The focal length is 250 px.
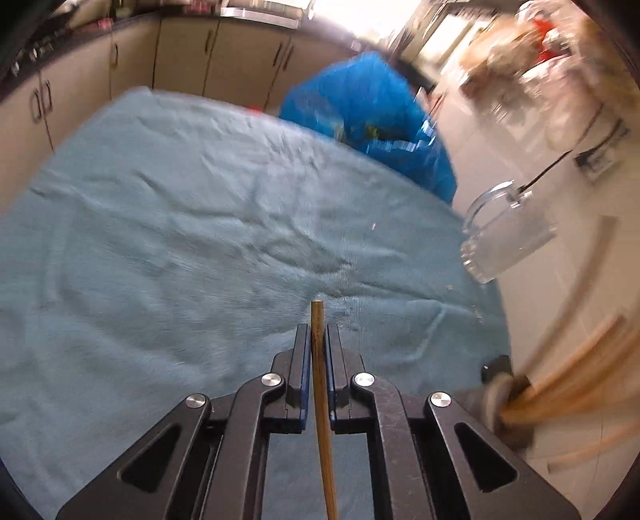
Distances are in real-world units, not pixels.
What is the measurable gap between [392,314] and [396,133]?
51.5 centimetres

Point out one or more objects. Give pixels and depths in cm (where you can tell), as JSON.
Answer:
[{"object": "blue bag", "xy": [372, 112], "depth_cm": 50.8}, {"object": "wrinkled teal cloth", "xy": [180, 240], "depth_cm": 17.6}, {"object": "holder", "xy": [508, 400], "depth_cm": 22.8}, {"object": "brown chopstick", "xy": [320, 384]}, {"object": "glass mug", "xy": [504, 236]}]

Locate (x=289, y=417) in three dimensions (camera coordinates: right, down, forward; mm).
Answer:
(-8, 44, 62)

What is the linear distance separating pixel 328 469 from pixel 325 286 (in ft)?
0.48

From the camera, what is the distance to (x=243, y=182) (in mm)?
230

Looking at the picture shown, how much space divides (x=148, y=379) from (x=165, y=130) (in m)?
0.27

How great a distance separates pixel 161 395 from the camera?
12.1 centimetres

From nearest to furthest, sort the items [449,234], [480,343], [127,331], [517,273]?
[127,331]
[480,343]
[449,234]
[517,273]

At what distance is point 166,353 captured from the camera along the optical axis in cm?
13.5

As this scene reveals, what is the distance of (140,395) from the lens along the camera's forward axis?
0.372 feet

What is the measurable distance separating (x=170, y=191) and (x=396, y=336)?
25.2 cm

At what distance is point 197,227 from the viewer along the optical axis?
7.41 inches

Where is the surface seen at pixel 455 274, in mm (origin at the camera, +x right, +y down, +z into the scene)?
(191, 9, 306)

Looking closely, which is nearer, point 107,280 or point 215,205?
point 107,280

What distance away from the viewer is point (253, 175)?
0.788ft

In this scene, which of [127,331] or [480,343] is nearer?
[127,331]

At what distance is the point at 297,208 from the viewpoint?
0.24m

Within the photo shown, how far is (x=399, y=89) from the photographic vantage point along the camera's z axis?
446 mm
